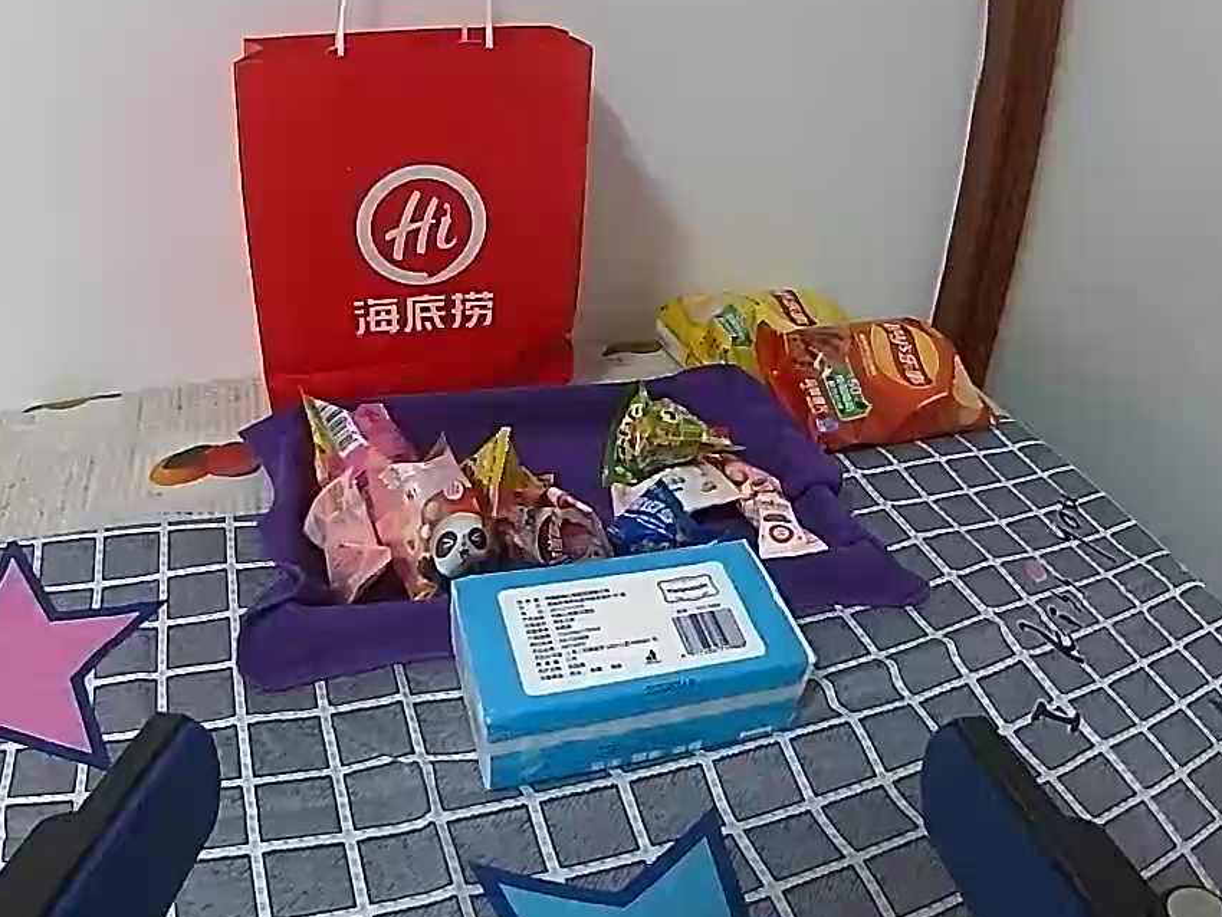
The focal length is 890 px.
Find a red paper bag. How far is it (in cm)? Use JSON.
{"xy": [413, 167], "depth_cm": 53.0}
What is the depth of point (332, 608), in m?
0.43
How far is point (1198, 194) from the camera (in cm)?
59.2
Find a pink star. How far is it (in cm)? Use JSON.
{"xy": [6, 673], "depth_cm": 41.1}
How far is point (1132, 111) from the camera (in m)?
0.64
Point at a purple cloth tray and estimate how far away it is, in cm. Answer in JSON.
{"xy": [301, 634], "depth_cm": 42.8}
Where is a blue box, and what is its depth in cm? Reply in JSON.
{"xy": [628, 660], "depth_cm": 39.0}
